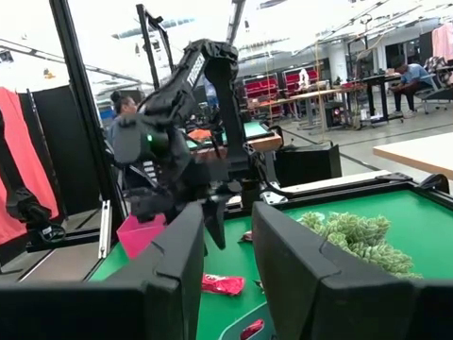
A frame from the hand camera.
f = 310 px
Measured from the fingertips, the green spiky plant is 254 mm away.
